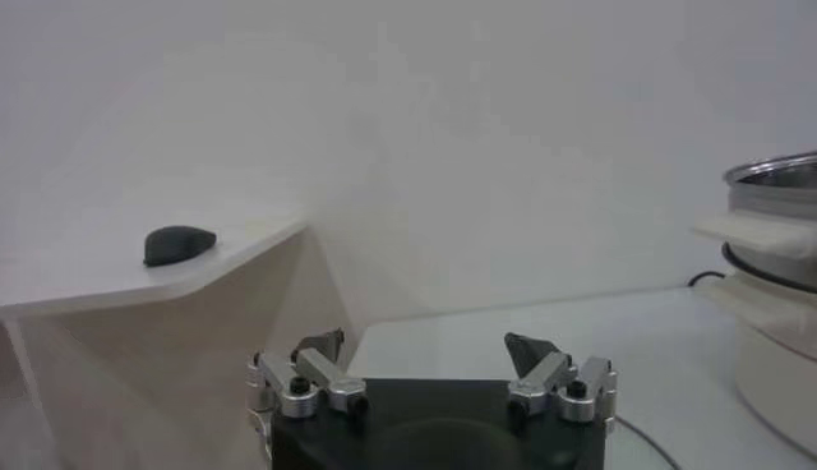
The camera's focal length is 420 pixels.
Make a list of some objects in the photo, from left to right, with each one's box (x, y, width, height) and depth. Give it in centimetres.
- black computer mouse: [144, 226, 73, 41]; 48.5 cm
- white electric cooker: [696, 152, 121, 303]; 30.5 cm
- metal steamer pot: [698, 151, 119, 141]; 30.3 cm

